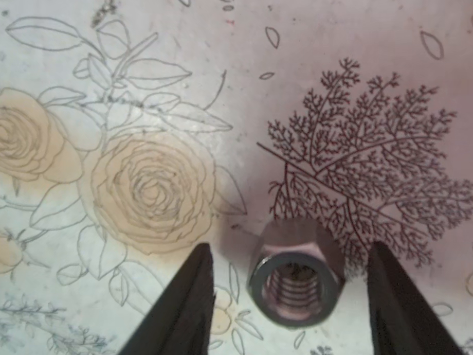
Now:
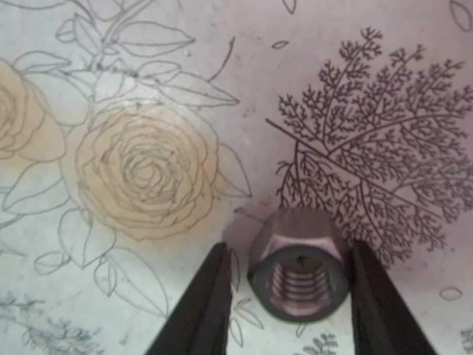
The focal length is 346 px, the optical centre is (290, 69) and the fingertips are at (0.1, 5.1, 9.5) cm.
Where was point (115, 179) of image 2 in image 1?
[125, 198]
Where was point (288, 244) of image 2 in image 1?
[279, 252]
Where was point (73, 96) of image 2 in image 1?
[88, 125]
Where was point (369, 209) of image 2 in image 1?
[357, 226]
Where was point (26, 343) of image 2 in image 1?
[51, 348]
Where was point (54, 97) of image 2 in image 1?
[72, 126]
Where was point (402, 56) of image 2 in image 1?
[379, 84]
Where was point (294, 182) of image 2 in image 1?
[285, 201]
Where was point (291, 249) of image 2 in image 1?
[282, 256]
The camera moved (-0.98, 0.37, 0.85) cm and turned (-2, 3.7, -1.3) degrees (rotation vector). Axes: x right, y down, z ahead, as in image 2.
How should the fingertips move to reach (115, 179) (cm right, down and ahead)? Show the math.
In image 1: (125, 198)
Lens distortion: small
With the camera's turn undone = (125, 198) rotated by (2, -3.7, 1.3) degrees = (96, 184)
Shift in x = 96 - 115 = -19 px
Pixels from centre = 96 - 290 = -194 px
Depth = (focal length * move right - pixels from centre * move ahead) / shift = (346 * (-0.98) - (-194) * 0.85) / (-19) = (-339.08 - (-164.9)) / (-19) = -174.18 / (-19) = 9.2 cm
Right of the camera ≈ -4.6 cm
Down from the camera ≈ 2.7 cm
From the fingertips = (right, down, depth) - fingertips = (-4.6, 2.7, 9.2) - (0.1, 5.1, 9.5) = (-4.7, -2.4, -0.3) cm
If I closed now, would that point be between the fingertips? no
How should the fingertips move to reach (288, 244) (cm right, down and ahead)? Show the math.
In image 1: (279, 252)
Lens distortion: small
With the camera's turn undone = (279, 252) rotated by (2, -3.7, 1.3) degrees = (253, 237)
Shift in x = 253 - 288 = -35 px
Pixels from centre = 253 - 290 = -37 px
Depth = (focal length * move right - pixels from centre * move ahead) / shift = (346 * (-0.98) - (-37) * 0.85) / (-35) = (-339.08 - (-31.45)) / (-35) = -307.63 / (-35) = 8.8 cm
Right of the camera ≈ -0.1 cm
Down from the camera ≈ 4.2 cm
From the fingertips = (right, down, depth) - fingertips = (-0.1, 4.2, 8.8) - (0.1, 5.1, 9.5) = (-0.2, -0.9, -0.7) cm
If I closed now, would that point be between the fingertips? maybe
